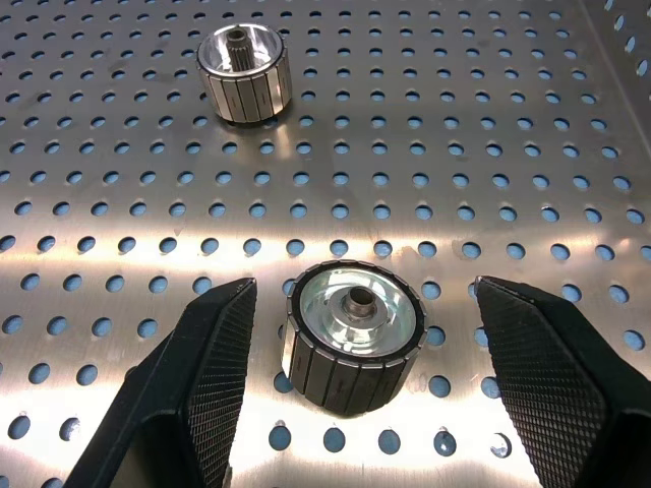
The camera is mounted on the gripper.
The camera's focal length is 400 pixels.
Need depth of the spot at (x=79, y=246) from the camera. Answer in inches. 6.2 inches
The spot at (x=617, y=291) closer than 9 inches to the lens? Yes
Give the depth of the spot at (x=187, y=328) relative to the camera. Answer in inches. 2.9 inches
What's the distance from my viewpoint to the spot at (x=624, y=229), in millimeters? 155 millimeters
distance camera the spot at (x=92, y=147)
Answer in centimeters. 18.5 centimeters
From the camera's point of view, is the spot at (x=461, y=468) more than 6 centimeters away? Yes
